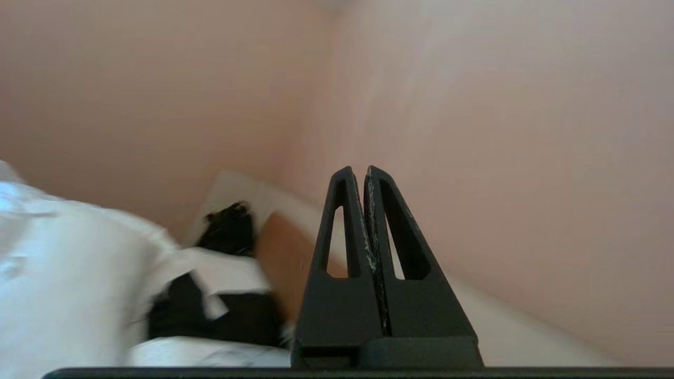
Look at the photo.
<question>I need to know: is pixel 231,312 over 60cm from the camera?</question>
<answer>yes</answer>
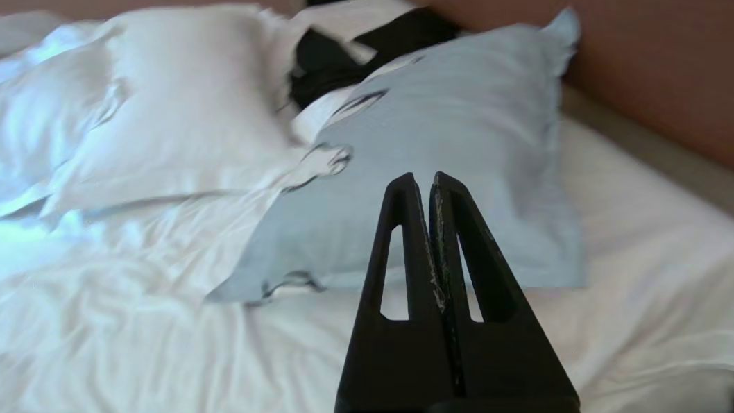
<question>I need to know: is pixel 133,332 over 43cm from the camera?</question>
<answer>yes</answer>
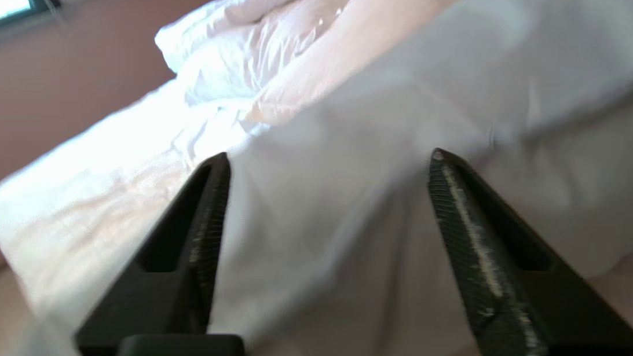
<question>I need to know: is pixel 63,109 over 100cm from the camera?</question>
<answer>yes</answer>
